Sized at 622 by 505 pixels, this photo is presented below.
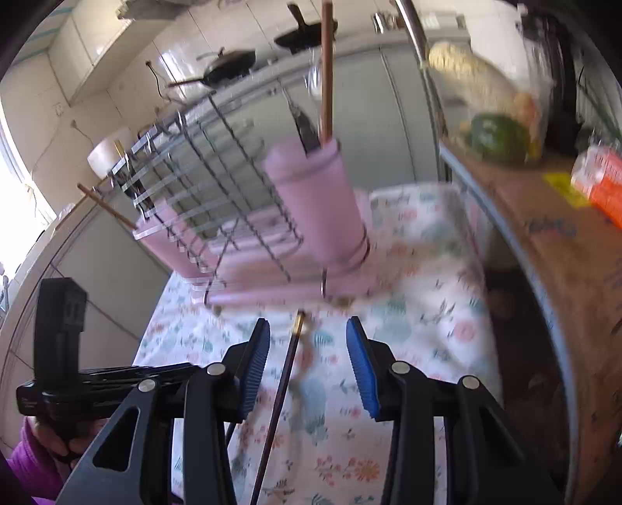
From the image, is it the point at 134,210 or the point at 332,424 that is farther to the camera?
the point at 134,210

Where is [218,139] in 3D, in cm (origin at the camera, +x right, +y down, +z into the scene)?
(-39.0, -53.9, 88.4)

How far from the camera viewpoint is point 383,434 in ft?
0.50

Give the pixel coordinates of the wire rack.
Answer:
[202, 155]

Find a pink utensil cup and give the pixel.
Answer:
(319, 202)

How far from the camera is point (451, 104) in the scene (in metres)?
0.33

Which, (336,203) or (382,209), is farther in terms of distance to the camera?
(382,209)

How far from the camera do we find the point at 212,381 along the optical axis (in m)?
0.07

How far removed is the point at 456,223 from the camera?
0.827 feet

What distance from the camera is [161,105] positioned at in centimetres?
116.8

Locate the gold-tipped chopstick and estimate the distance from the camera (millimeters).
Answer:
[282,385], 212 millimeters

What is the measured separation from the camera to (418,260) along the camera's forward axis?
248mm

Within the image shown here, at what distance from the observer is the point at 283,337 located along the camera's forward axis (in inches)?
10.24

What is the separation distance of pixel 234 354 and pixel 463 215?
1.035 feet

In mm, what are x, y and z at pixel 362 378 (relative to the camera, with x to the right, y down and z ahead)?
(21, 44, 84)

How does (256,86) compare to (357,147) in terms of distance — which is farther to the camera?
(357,147)

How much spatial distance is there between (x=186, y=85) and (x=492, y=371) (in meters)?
1.85

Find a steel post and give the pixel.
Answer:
(424, 58)

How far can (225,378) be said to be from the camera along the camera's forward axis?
74 millimetres

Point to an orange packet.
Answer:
(601,179)

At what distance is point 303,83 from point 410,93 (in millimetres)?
402

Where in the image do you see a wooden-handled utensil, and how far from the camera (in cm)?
(327, 74), 12.4 cm

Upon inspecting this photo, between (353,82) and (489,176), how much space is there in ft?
2.25
